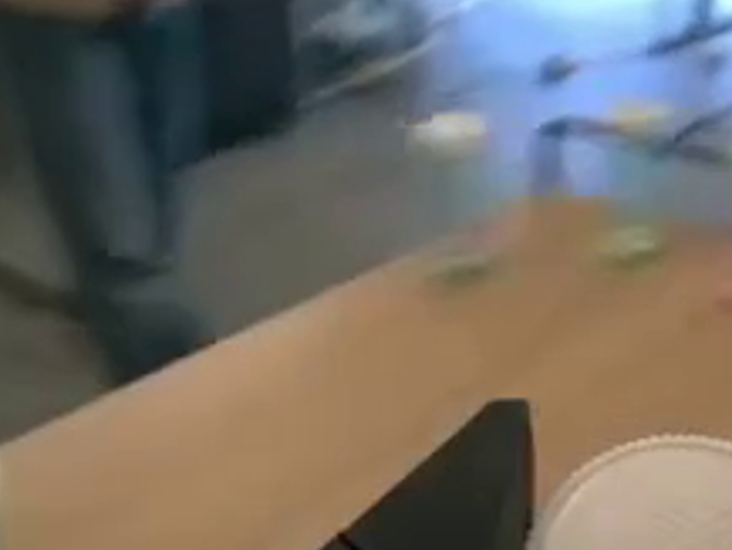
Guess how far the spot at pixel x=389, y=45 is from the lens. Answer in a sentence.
Judging by eye, the spot at pixel x=389, y=45 is 437.8 cm from the camera.
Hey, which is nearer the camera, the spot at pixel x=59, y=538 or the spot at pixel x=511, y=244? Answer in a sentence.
In this photo, of the spot at pixel x=59, y=538 and the spot at pixel x=511, y=244, the one closer to the camera is the spot at pixel x=59, y=538.
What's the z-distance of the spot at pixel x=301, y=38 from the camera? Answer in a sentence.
From where the picture was taken, the spot at pixel x=301, y=38 is about 406.0 cm away.
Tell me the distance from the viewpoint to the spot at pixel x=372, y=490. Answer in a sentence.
The depth at the spot at pixel x=372, y=490 is 31.8 cm.
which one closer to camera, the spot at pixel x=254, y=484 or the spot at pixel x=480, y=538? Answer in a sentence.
Between the spot at pixel x=254, y=484 and the spot at pixel x=480, y=538, the one that comes first in depth is the spot at pixel x=480, y=538.
